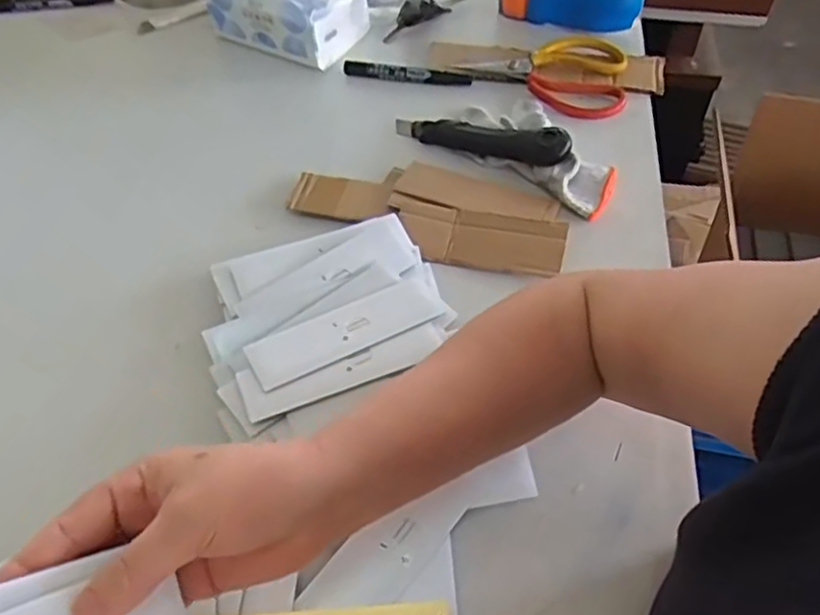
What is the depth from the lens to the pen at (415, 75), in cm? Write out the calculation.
Opposite edges: (342, 68), (473, 82)
Actual size parallel to the image plane ≈ 13.5 cm
Apparent size = √((473 − 342)² + (82 − 68)²) = 132 px
Focal length ≈ 690 px
Distance from the camera = focal length × actual size / apparent size = 690 × 13.5 / 132 = 70.6 cm
